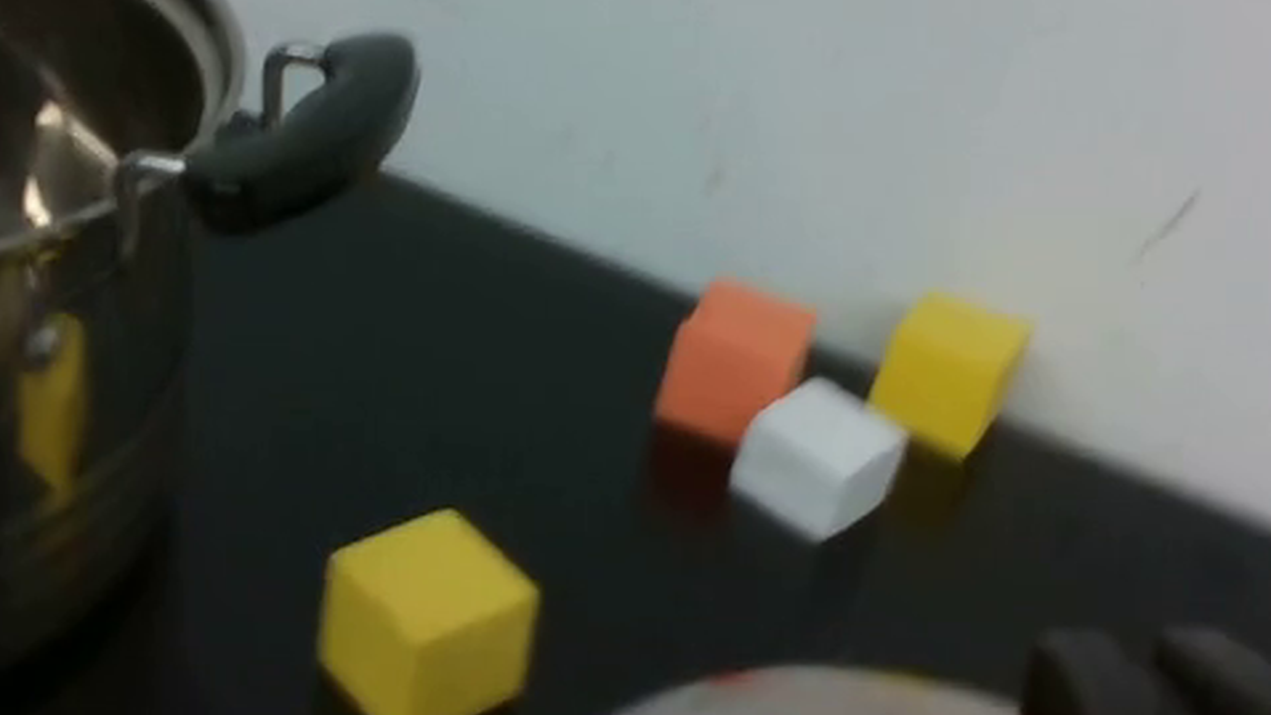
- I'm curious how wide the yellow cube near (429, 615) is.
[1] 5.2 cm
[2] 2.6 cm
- 1
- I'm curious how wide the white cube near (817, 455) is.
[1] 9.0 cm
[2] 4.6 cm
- 2
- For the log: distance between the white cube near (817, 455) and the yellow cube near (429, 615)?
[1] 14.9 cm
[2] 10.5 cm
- 1
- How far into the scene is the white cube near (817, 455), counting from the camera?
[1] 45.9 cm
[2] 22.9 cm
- 1
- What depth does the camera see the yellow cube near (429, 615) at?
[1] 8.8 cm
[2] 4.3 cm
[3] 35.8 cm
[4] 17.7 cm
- 3
